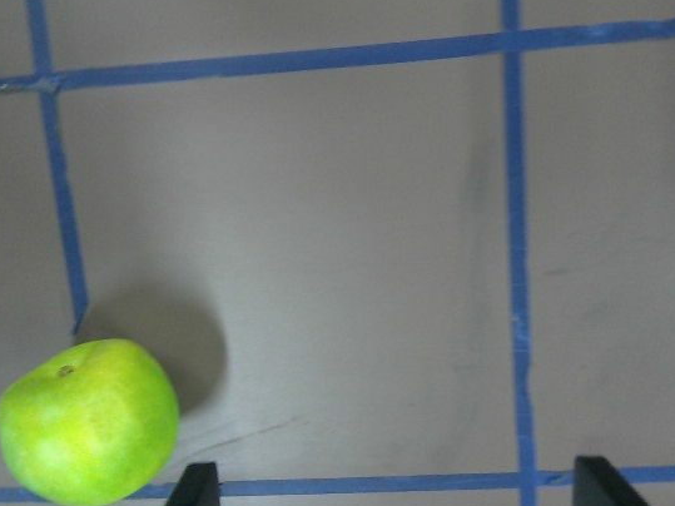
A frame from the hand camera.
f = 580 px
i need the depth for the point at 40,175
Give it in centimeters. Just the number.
31.8
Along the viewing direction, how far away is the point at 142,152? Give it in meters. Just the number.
0.312
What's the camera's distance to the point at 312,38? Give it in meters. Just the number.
0.295
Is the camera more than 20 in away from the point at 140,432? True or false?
false
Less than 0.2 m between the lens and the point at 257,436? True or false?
false
